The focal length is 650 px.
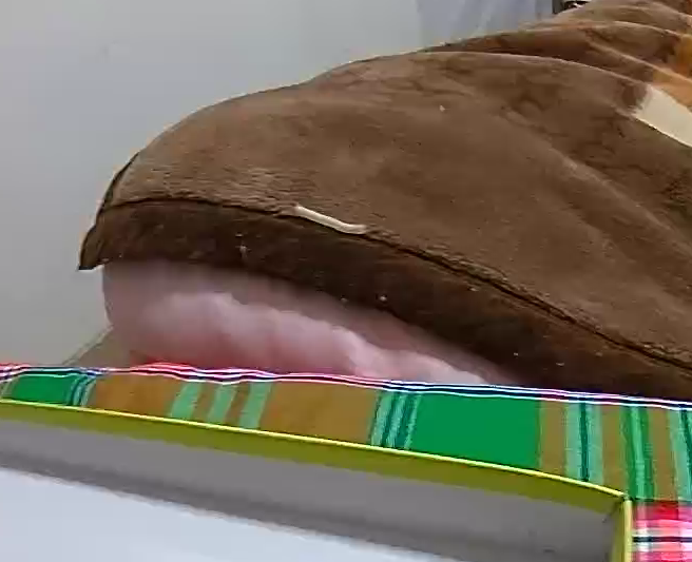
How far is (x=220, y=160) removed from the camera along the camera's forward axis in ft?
1.258

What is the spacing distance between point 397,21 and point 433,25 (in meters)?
0.137

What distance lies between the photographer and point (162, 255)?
1.202 feet

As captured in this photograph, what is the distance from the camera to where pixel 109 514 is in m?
0.210

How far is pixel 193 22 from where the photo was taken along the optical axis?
107.6cm

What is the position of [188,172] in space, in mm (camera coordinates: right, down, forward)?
(-96, -69, 388)

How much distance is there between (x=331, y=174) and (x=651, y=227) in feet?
0.589

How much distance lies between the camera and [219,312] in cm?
32.9

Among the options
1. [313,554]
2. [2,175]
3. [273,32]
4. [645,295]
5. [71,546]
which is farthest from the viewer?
[273,32]

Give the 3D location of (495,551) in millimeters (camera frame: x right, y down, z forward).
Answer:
(41, 74, 164)

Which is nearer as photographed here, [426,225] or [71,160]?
[426,225]

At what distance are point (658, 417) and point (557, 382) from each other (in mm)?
63

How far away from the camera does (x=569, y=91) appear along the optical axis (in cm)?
42.6

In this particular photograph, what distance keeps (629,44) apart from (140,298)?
449 mm

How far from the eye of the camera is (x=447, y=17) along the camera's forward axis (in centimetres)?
159.1

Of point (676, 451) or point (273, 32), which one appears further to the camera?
point (273, 32)

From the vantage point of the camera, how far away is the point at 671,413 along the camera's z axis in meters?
0.198

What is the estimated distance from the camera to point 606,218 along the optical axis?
0.341 meters

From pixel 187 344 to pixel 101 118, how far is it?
0.791 meters

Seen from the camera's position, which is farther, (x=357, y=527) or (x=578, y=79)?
(x=578, y=79)

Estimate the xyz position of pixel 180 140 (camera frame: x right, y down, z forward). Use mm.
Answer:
(-111, -98, 424)

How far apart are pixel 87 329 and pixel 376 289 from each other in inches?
35.19

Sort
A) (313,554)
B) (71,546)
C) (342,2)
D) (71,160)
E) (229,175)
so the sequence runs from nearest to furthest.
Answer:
(313,554), (71,546), (229,175), (71,160), (342,2)
